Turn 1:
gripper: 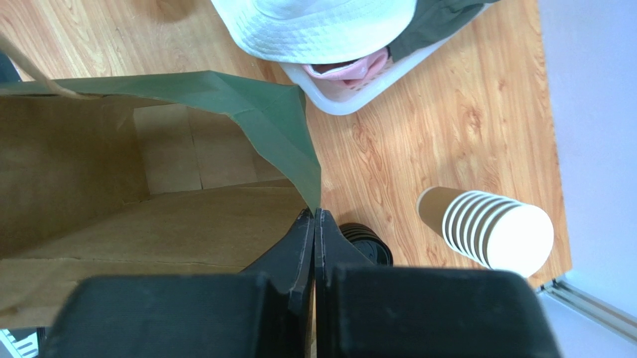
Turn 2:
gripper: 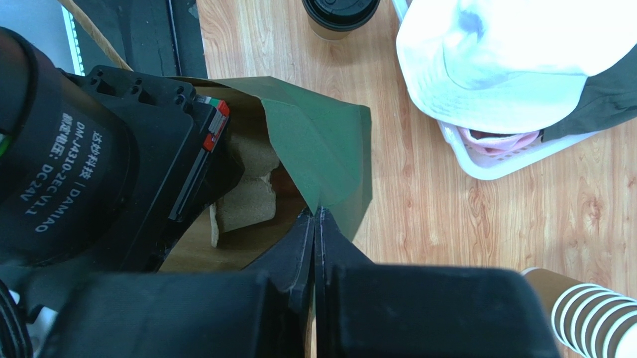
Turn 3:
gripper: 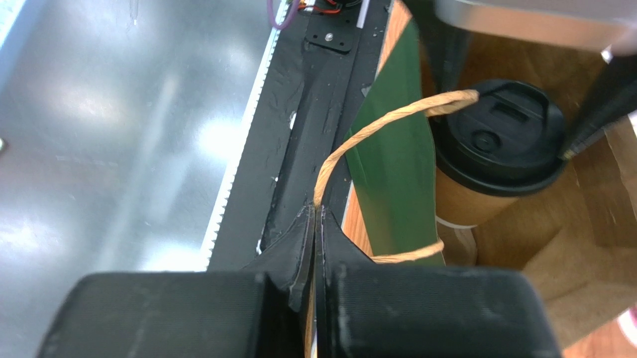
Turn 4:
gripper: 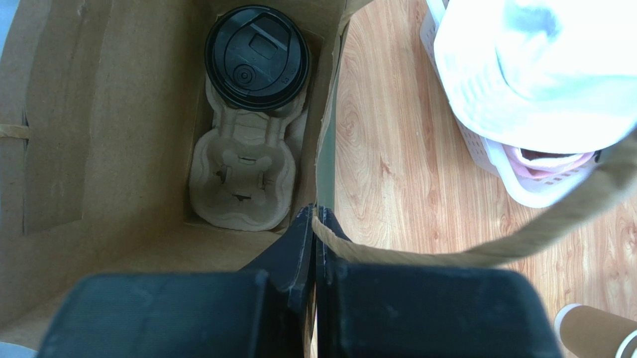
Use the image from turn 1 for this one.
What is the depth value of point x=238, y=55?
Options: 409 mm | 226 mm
409 mm
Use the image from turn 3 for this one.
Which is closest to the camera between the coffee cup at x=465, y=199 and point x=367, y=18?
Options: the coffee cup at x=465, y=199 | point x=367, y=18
the coffee cup at x=465, y=199
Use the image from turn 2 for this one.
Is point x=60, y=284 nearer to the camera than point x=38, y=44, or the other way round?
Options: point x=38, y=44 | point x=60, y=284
point x=60, y=284
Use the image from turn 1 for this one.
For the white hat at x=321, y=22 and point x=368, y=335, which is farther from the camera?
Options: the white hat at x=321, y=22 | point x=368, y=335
the white hat at x=321, y=22
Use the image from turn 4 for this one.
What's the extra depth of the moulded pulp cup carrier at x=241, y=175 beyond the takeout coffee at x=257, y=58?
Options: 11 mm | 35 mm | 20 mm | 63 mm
63 mm
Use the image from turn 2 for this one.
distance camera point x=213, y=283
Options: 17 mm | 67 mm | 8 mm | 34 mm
34 mm
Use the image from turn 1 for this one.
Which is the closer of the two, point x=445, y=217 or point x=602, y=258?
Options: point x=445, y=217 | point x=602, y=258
point x=445, y=217
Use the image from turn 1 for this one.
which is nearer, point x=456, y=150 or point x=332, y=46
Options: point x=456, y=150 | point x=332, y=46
point x=332, y=46
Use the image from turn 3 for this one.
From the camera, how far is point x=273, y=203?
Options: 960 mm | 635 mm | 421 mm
421 mm
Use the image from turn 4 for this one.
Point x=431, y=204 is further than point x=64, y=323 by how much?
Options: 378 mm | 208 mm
378 mm
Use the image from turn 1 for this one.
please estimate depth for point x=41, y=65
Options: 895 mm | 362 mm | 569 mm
362 mm
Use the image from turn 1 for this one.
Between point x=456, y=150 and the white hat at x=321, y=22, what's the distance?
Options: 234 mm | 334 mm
334 mm
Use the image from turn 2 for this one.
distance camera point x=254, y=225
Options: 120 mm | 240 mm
240 mm
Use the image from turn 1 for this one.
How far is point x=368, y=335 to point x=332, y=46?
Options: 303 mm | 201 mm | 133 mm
303 mm
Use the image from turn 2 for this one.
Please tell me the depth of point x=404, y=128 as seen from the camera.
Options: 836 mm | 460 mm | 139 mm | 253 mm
460 mm
